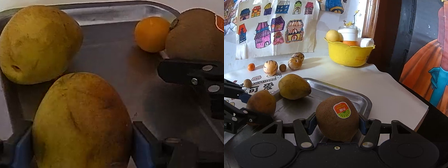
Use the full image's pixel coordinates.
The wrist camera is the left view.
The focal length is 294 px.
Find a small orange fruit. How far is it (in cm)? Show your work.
Pixel: (152, 34)
Endpoints: (145, 51), (155, 16)
Size in pixels = √((155 − 145)² + (51 − 16)²) = 36 px
True size ≈ 3.3 cm
Depth = focal length × true size / size in pixels = 294 × 3.3 / 36 = 26.9 cm
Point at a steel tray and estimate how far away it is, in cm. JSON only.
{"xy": [111, 36], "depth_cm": 27.6}
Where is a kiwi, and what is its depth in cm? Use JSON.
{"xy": [202, 36], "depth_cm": 19.7}
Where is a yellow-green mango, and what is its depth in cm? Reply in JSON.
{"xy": [83, 138], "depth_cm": 11.8}
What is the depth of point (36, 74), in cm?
19.2
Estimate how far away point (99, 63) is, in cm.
24.4
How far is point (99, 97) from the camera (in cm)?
13.0
